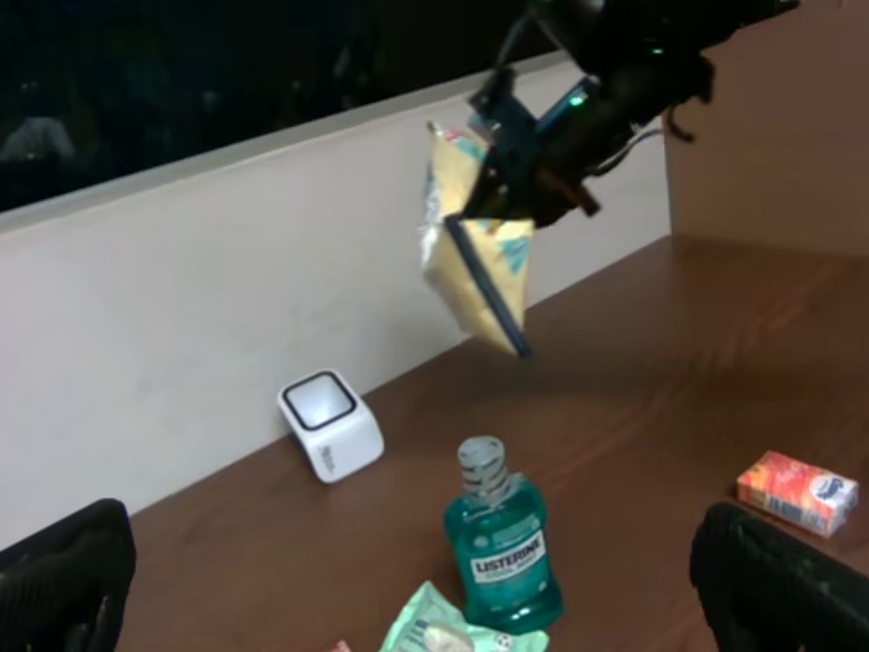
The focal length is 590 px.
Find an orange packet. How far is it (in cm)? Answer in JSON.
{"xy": [788, 488], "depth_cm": 48.6}
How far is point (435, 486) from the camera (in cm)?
63.6
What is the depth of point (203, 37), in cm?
73.2
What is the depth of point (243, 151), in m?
0.697
